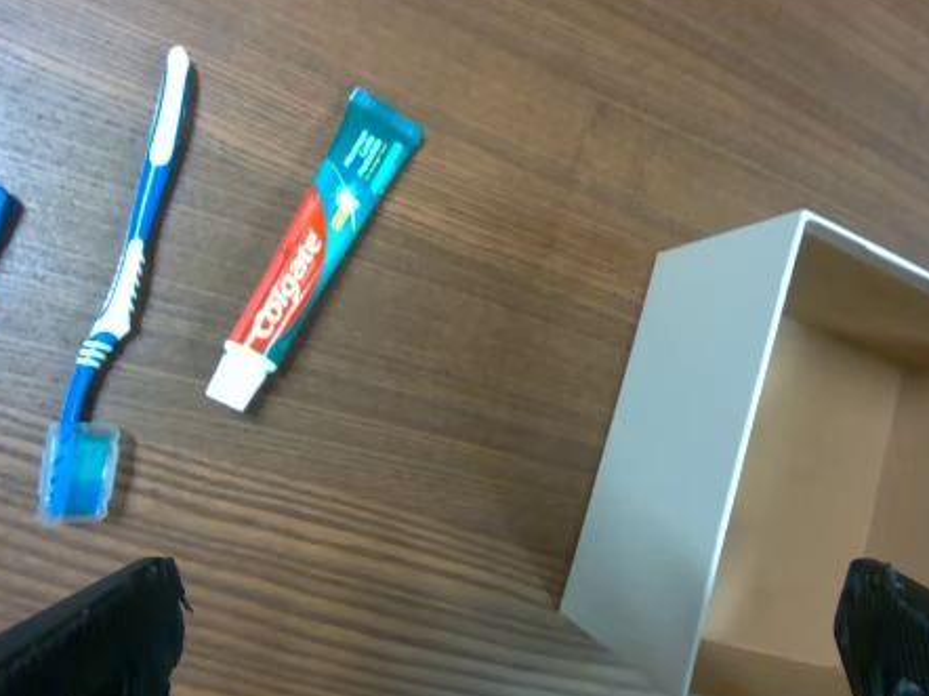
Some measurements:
Is the toothpaste tube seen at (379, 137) on the gripper's right or left side?
left
Is the blue-white toothbrush on the gripper's right or left side?
left
Going 0.11 metres along the direction the fingers point: short of the toothpaste tube still? Answer yes or no.
yes
